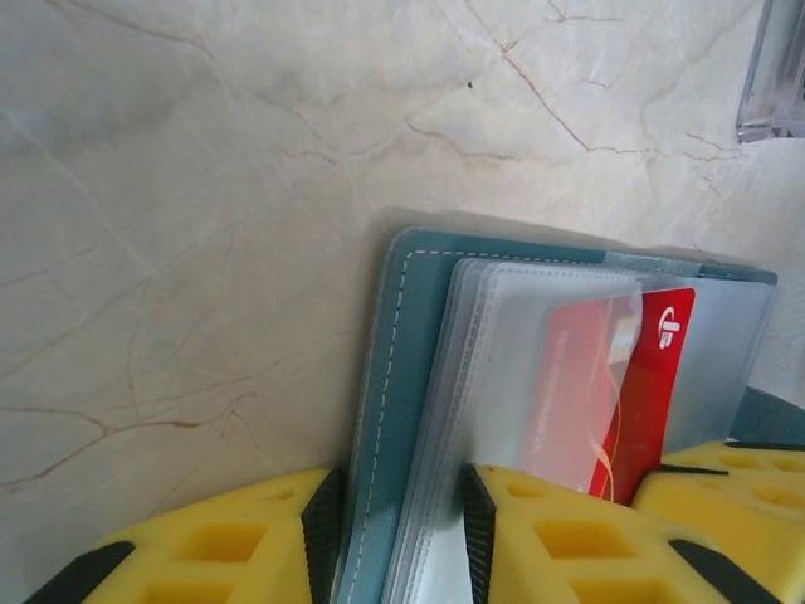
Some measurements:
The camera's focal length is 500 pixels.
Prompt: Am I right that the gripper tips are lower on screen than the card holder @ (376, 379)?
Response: yes

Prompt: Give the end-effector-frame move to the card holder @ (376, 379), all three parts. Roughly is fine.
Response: 0 centimetres to the left, then 2 centimetres up, then 0 centimetres forward

